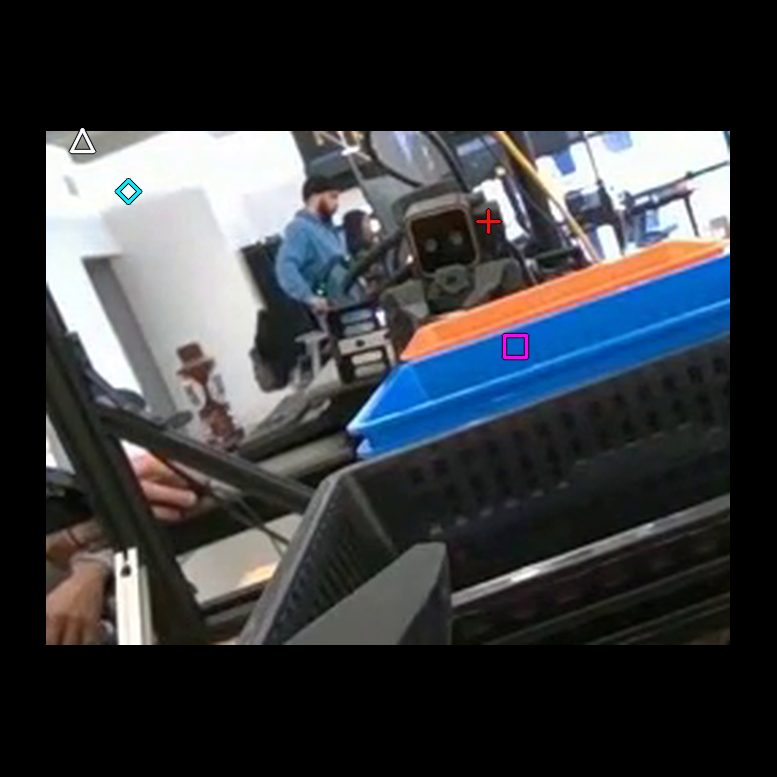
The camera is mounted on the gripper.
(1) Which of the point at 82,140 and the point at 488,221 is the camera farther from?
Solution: point at 82,140
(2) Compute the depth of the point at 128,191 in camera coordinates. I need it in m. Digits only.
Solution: 5.66
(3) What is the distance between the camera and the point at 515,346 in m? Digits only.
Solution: 0.36
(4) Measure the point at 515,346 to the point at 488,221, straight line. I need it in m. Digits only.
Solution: 0.28
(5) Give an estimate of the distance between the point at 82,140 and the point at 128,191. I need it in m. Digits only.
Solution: 0.38
